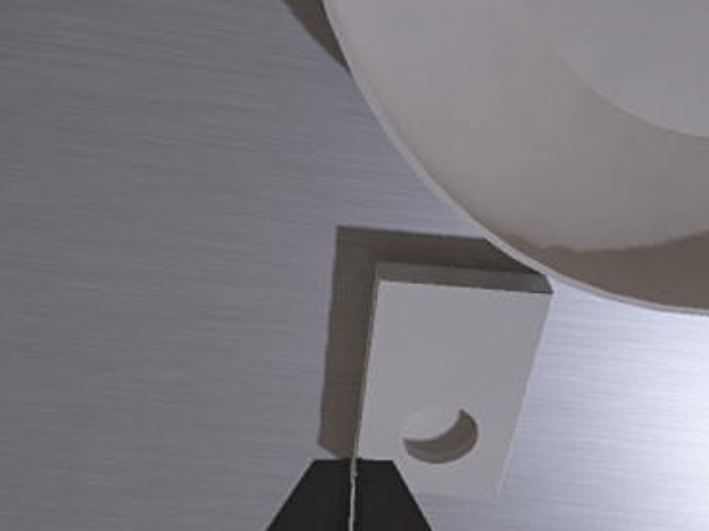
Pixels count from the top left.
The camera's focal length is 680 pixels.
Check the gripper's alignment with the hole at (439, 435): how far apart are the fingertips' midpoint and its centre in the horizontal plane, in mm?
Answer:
61
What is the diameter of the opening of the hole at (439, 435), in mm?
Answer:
27
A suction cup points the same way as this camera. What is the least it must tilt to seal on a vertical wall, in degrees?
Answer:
60
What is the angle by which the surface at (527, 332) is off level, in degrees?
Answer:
0
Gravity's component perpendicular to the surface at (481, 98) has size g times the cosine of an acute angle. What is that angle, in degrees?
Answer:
23
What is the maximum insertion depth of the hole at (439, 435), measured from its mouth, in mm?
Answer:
5
